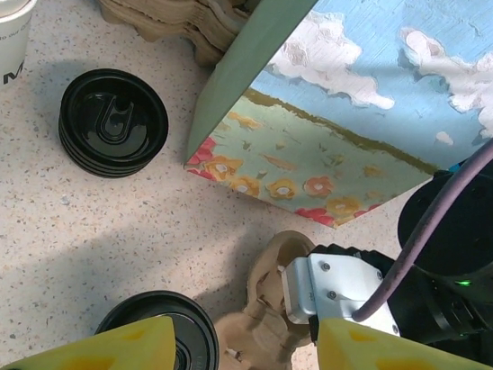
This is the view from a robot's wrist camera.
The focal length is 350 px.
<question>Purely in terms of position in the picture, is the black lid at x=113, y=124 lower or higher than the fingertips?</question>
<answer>The black lid at x=113, y=124 is higher in the picture.</answer>
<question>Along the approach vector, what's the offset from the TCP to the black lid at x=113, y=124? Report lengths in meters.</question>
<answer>Roughly 0.244 m ahead of the tips.</answer>
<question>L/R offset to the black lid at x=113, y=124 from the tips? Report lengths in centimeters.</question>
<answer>Roughly 12.0 cm to the left.</answer>
